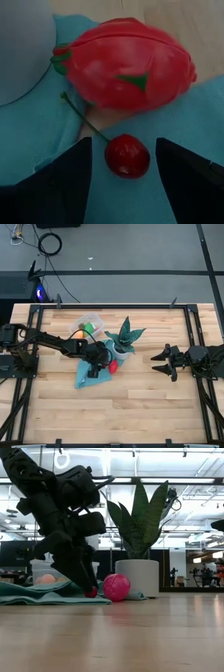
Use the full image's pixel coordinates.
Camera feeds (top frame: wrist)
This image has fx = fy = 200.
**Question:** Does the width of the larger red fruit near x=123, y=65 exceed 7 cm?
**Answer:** No

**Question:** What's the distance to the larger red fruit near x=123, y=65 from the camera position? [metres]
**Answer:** 0.088 m

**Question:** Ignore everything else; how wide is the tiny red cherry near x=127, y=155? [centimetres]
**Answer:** 2.5 cm

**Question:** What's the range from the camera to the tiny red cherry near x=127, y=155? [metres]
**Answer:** 0.102 m

